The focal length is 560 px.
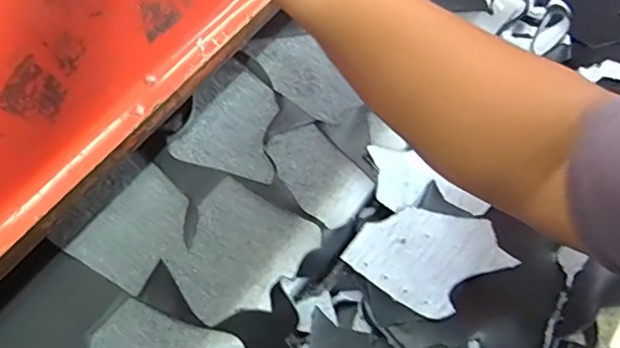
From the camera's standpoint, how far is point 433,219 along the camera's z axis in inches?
20.27

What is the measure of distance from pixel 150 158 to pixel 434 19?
0.960 ft

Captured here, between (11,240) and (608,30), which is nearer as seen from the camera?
(11,240)

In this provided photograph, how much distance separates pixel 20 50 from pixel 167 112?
145mm

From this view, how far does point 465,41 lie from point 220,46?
0.785 ft

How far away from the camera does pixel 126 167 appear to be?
0.503 m

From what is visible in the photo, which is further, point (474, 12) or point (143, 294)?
point (474, 12)

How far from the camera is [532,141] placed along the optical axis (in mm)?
331

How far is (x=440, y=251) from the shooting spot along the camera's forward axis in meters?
0.497

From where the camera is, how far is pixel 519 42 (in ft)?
2.054

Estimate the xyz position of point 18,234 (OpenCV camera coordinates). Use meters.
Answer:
(-0.210, 0.044, 0.406)

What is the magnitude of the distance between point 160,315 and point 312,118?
22.5cm

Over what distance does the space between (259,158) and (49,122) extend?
0.601ft

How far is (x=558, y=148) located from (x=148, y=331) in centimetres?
32.4

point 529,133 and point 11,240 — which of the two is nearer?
point 529,133

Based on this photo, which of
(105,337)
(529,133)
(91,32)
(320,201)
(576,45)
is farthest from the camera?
(576,45)

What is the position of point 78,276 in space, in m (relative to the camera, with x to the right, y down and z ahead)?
(-0.201, 0.089, 0.490)

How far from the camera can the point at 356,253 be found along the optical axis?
49.3 centimetres

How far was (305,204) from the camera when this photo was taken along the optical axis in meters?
0.496

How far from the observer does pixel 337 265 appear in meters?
0.506

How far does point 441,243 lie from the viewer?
0.501 m

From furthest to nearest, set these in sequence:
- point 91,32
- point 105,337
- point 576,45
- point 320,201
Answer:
point 576,45
point 320,201
point 105,337
point 91,32

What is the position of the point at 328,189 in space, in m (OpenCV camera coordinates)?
(0.017, 0.014, 0.504)
